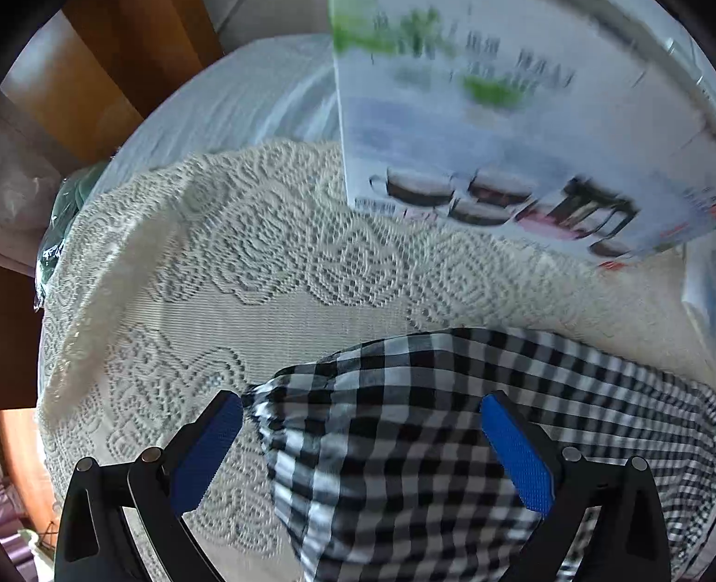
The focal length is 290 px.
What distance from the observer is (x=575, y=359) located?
136 mm

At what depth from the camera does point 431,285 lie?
0.150 meters

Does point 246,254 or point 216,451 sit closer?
point 216,451

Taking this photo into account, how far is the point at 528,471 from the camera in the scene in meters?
0.063

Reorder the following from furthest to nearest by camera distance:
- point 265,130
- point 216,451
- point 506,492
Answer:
point 265,130 → point 506,492 → point 216,451

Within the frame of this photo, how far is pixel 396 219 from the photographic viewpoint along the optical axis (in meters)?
0.155

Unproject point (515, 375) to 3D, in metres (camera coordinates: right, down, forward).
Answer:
(0.087, 0.047, 0.136)

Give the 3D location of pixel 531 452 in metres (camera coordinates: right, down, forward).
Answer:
(0.053, 0.049, 0.065)

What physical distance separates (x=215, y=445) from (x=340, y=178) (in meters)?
0.149

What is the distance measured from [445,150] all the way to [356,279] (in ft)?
0.266

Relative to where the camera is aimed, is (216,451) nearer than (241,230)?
Yes

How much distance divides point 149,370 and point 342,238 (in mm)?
150

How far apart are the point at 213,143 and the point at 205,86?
8.8 centimetres

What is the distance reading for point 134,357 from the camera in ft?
0.474

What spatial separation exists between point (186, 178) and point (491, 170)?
18.8cm

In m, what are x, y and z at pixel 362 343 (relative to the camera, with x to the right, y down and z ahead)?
(0.002, 0.027, 0.145)

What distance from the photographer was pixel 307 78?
0.177 m

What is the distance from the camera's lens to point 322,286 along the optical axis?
150 millimetres

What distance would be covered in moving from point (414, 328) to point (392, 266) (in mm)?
35

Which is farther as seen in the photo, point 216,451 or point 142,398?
point 142,398

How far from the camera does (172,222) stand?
158mm

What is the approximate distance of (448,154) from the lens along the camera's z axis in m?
0.094

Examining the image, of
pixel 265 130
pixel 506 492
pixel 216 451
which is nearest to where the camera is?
pixel 216 451
